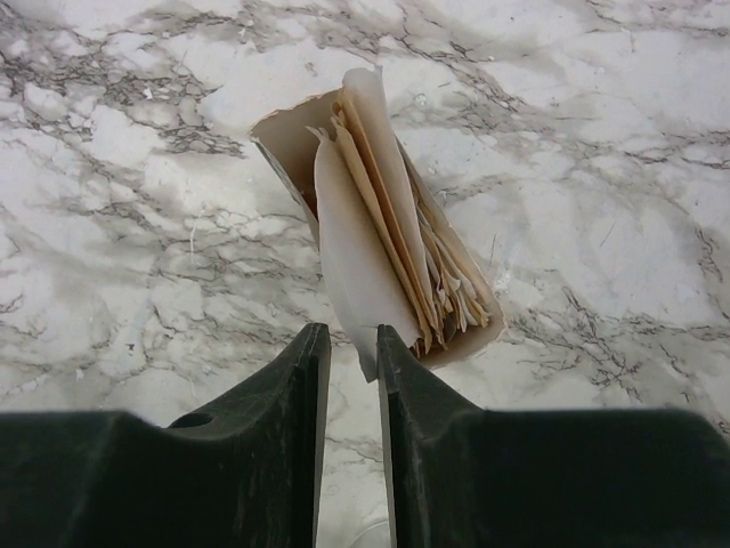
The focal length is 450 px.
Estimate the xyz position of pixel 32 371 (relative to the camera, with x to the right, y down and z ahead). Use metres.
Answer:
(-0.263, 0.074, 0.346)

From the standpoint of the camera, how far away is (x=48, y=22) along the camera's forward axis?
1.140 ft

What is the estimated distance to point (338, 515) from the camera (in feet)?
1.088

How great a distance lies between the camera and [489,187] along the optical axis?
12.92 inches

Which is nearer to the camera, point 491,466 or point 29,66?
point 491,466

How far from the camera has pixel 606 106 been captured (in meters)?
0.324

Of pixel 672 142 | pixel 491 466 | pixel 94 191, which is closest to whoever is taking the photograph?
pixel 491 466

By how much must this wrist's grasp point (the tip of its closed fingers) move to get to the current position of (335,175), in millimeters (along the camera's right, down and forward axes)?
(-6, -56, 11)

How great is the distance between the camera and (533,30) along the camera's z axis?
0.328 meters

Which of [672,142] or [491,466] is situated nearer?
[491,466]

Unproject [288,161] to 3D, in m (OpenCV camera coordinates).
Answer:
(-0.036, -0.052, 0.200)

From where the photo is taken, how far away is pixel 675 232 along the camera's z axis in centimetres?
32.1

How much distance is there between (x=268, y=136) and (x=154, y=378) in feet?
0.761

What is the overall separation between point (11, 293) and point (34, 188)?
8.4 centimetres

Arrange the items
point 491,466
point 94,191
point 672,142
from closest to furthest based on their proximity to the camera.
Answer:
1. point 491,466
2. point 672,142
3. point 94,191

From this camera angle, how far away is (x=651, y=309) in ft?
1.054

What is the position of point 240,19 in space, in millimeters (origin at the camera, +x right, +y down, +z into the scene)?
(-98, -197, 339)

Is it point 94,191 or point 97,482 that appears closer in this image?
point 97,482

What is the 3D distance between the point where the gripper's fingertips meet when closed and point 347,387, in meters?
0.194

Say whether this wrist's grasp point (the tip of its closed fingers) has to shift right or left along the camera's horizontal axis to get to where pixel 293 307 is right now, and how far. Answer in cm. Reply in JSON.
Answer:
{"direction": "left", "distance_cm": 5.0}

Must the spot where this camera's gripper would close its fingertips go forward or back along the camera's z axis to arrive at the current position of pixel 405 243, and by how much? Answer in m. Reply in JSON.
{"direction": "forward", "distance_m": 0.024}

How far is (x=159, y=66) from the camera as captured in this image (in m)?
0.342

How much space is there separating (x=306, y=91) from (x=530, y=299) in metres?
0.228

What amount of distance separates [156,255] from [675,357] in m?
0.392

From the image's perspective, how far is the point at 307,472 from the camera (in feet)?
0.365

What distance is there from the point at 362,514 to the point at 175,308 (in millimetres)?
209

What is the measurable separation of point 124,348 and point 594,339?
1.158 feet
